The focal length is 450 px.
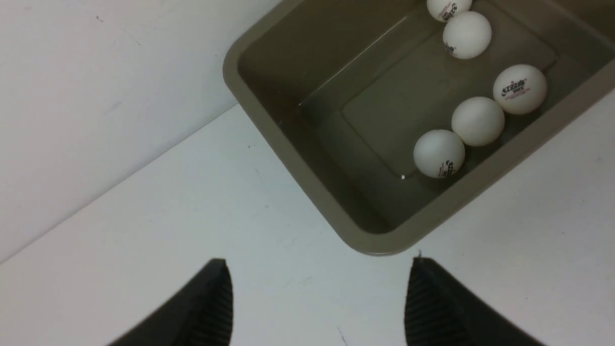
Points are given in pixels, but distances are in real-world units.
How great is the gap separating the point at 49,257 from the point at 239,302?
8.74 inches

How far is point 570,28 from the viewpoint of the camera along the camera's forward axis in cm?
39.2

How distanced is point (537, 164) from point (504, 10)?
15.0 centimetres

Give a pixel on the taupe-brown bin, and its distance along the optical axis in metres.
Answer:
(286, 137), 0.323 metres

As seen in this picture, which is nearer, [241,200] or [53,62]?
[53,62]

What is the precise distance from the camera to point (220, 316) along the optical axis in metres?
0.103

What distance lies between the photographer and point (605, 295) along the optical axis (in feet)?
1.046

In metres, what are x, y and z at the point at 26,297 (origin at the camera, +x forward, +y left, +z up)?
(0.462, 0.285, -0.127)

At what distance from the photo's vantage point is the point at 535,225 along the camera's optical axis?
1.145 ft

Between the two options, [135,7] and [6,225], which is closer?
[135,7]

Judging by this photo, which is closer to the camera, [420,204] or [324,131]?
[420,204]

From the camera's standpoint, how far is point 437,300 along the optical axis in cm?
9.4

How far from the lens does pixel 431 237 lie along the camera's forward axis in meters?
0.367

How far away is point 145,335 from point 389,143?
1.122 ft

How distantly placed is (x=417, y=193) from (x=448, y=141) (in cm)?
5.1

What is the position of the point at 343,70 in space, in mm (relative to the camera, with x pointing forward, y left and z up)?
(440, -35, 99)

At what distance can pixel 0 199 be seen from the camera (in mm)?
409

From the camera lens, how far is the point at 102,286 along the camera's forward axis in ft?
1.445
